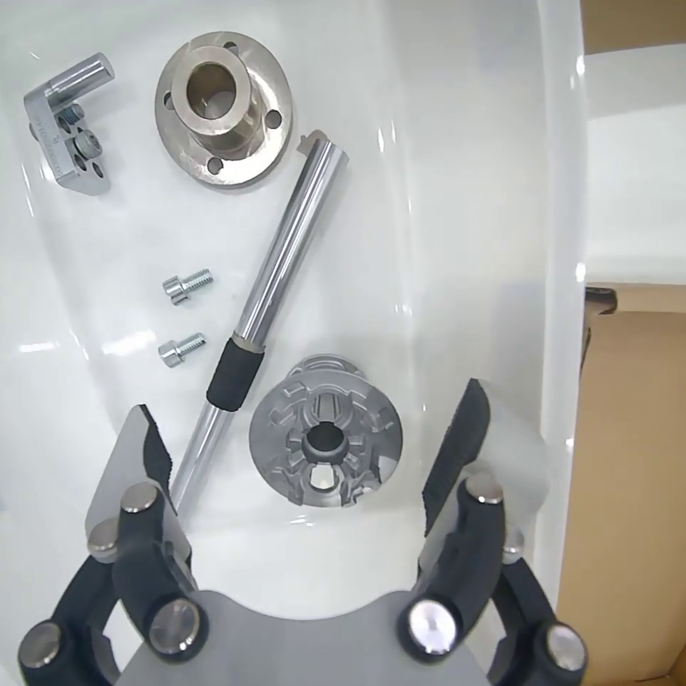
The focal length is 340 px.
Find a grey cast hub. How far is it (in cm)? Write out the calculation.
Pixel: (325, 438)
Edge pixels: (274, 388), (376, 488)
Size in the image = sqrt((376 - 274)^2 + (488 - 388)^2) = 143 px
Real size ≈ 4.9 cm
Distance = focal length * real size / size in the image = 340 * 4.9 / 143 = 11.7 cm
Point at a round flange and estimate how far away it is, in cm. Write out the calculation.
Pixel: (224, 98)
Edge pixels: (223, 31), (223, 186)
Size in the image = 186 - 31 = 155 px
Real size ≈ 6.2 cm
Distance = focal length * real size / size in the image = 340 * 6.2 / 155 = 13.6 cm
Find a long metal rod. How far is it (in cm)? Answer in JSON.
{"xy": [325, 160], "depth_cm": 14.5}
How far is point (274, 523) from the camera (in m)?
0.21
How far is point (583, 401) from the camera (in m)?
0.18
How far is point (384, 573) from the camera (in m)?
0.22
